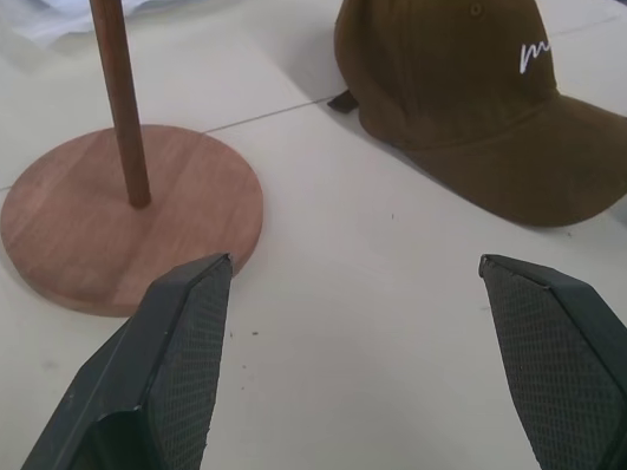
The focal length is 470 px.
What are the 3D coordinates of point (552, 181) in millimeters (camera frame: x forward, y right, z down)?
(305, 158, -36)

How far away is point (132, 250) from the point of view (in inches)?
9.45

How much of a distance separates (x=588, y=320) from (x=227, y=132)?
0.29 m

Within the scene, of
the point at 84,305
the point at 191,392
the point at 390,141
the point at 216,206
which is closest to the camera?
the point at 191,392

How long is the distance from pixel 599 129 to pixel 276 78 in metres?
0.24

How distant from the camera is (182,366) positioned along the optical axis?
0.07 m

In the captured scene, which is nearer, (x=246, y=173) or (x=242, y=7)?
(x=246, y=173)

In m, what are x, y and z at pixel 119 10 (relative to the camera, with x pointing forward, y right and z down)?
(0.184, -0.077, -0.090)

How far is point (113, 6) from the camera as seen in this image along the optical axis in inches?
7.10

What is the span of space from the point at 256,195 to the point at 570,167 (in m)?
0.21

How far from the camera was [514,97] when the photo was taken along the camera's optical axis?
31.0 centimetres

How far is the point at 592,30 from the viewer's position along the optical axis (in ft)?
1.77

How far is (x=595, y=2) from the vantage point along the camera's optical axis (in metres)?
0.60

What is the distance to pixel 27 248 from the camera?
0.23m

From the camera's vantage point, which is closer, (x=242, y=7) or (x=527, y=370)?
(x=527, y=370)

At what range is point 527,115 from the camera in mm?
315

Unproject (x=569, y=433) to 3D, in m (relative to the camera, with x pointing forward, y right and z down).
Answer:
(0.069, 0.039, 0.030)

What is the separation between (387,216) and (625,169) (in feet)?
0.54

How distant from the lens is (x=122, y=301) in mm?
221

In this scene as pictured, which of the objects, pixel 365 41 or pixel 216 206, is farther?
pixel 365 41

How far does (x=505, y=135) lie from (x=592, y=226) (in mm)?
84

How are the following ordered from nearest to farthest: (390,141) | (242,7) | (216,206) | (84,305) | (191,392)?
(191,392)
(84,305)
(216,206)
(390,141)
(242,7)

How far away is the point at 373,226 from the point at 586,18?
18.94 inches
